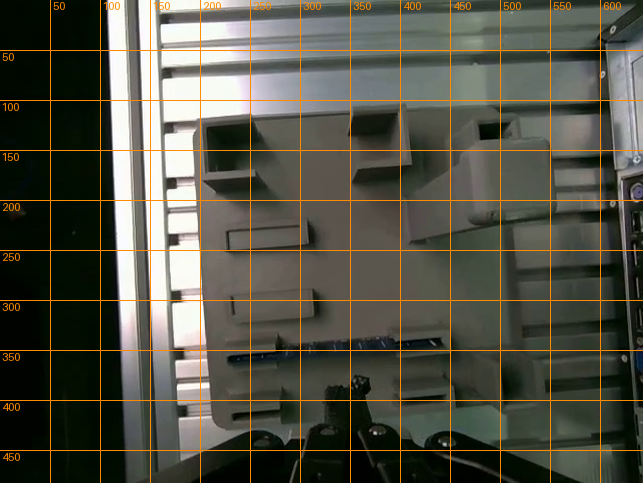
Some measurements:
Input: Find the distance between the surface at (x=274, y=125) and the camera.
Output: 10.9 in.
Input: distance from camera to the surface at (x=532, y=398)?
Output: 9.4 in.
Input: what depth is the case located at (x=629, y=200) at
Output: 10.5 in.
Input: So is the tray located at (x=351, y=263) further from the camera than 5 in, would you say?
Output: Yes.
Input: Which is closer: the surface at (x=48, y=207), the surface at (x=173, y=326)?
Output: The surface at (x=173, y=326).
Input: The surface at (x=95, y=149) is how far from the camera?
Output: 42.2 in.
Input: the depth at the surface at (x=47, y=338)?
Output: 41.5 in.
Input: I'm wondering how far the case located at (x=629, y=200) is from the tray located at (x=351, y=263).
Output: 7.6 in.
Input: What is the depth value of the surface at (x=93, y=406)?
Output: 41.4 in.
